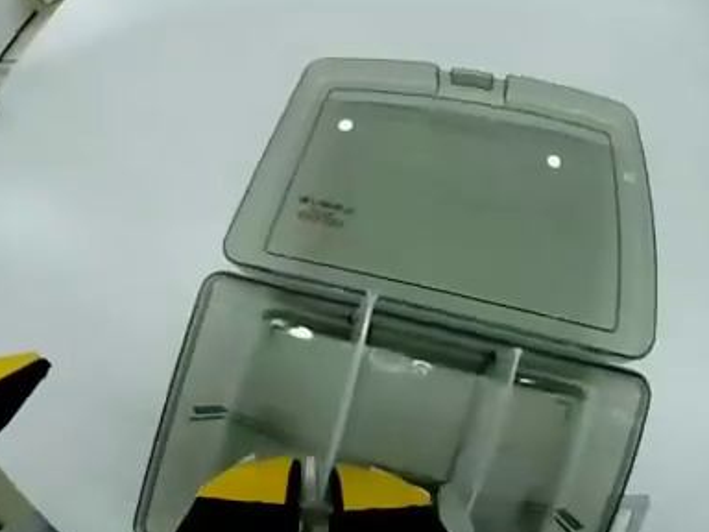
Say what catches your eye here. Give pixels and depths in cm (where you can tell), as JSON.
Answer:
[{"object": "plastic box", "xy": [194, 390], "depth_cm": 13.4}, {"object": "long clear divider", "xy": [351, 372]}]

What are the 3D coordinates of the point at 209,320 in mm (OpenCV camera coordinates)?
(-53, 20, 135)

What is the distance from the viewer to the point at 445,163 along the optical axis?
6.05 inches

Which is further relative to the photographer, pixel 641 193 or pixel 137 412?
pixel 137 412

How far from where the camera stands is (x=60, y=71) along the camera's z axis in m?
0.326

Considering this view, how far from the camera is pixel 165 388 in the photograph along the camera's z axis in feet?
0.572

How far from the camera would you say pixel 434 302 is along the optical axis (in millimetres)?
129

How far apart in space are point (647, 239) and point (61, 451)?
12.89 inches

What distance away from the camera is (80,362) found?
190 mm

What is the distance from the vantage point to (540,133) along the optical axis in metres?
0.149

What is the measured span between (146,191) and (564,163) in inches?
9.07

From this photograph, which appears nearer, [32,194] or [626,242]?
[626,242]

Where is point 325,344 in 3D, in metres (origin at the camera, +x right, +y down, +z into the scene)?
(-0.012, 0.034, 0.165)

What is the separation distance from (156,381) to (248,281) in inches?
3.63

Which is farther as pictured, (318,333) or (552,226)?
(318,333)

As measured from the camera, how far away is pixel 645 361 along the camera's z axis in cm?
13.9

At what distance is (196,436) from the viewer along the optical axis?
0.139m

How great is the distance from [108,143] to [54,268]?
10.4cm
